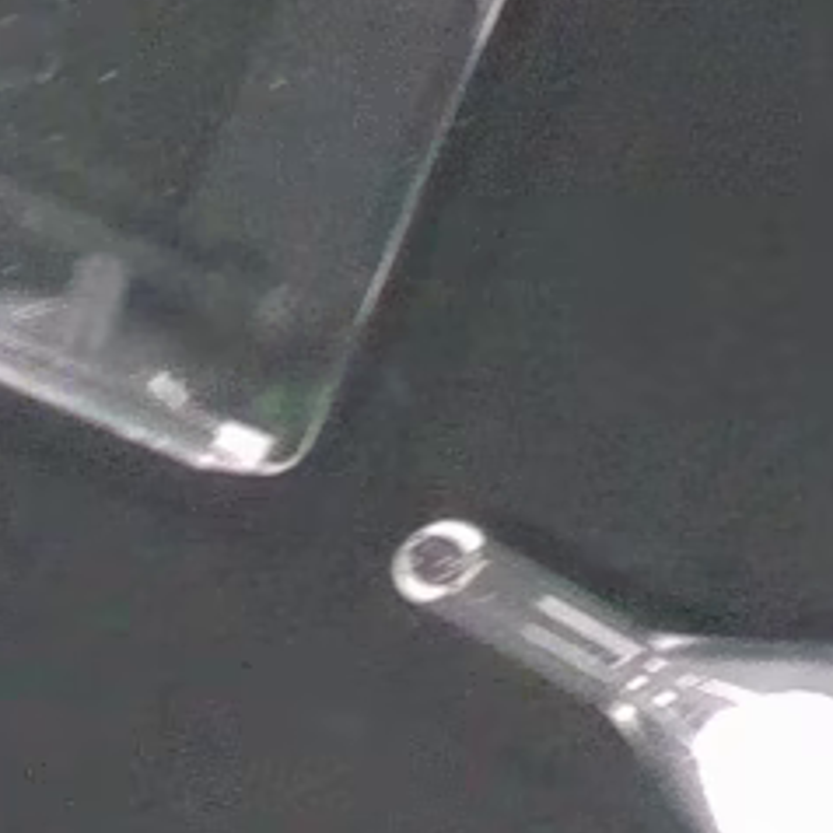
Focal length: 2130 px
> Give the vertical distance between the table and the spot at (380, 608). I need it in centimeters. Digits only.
0.0
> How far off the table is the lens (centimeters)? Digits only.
30.3
